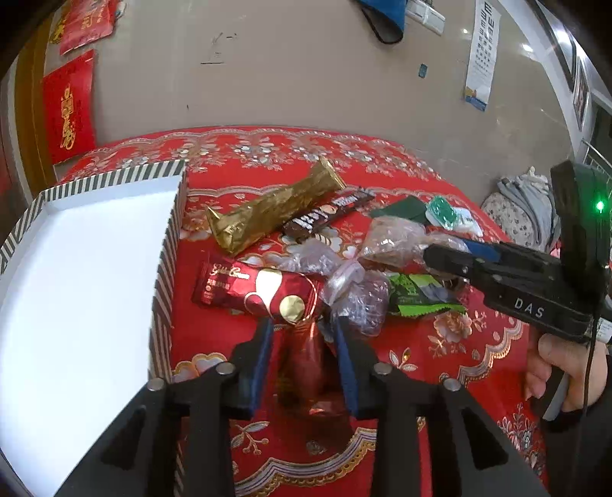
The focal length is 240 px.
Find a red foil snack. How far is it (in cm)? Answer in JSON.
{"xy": [283, 296], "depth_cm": 13.1}
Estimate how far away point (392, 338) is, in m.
0.156
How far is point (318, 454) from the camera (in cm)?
9.4
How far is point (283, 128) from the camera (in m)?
0.488
